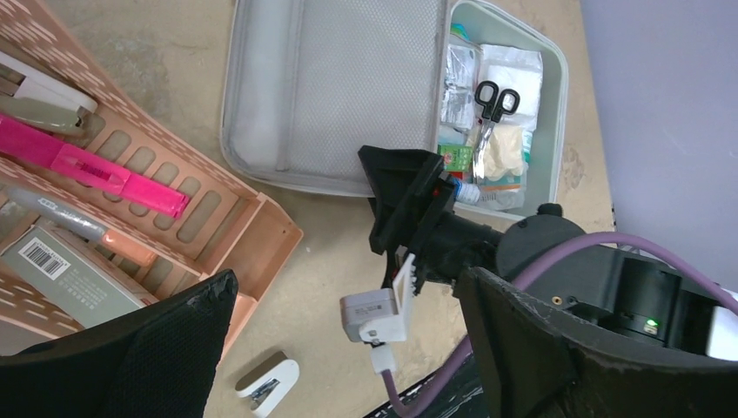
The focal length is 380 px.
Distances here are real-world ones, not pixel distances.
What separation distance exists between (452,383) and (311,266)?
0.285 m

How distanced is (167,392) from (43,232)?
262 mm

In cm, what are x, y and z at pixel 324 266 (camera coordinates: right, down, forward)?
(-6.0, 6.4, 44.5)

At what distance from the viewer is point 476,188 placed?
0.502 meters

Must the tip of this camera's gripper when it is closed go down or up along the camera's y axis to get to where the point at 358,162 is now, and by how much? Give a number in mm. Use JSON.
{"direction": "up", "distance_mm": 77}

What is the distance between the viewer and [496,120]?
20.03 inches

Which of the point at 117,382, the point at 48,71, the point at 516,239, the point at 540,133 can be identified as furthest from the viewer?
the point at 540,133

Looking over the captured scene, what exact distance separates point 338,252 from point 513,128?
0.978 ft

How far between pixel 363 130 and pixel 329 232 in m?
0.131

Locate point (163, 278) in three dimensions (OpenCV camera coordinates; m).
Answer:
(-0.204, 0.063, 0.359)

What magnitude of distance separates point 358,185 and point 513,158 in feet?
0.843

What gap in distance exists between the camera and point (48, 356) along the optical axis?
2.61 inches

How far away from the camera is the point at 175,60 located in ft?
1.186

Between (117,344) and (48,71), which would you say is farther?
(48,71)

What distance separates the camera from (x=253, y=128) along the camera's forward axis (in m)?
0.398

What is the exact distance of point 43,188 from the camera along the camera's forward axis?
0.258 meters

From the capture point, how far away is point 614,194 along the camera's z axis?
79.2cm

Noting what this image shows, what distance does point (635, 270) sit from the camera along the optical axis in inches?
8.61

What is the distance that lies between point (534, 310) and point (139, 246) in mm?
340

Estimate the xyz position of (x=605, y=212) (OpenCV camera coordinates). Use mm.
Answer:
(460, -1, 739)

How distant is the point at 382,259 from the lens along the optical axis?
1.589 feet

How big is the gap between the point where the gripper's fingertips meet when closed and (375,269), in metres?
0.335

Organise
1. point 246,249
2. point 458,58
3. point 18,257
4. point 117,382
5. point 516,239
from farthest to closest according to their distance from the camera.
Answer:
1. point 458,58
2. point 246,249
3. point 18,257
4. point 516,239
5. point 117,382

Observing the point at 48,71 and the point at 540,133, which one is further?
the point at 540,133

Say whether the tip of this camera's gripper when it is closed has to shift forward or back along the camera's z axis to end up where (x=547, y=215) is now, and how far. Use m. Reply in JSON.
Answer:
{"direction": "forward", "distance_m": 0.072}

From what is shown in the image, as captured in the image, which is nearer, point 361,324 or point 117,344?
point 117,344

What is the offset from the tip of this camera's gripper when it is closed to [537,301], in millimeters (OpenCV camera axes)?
(55, 1, -40)
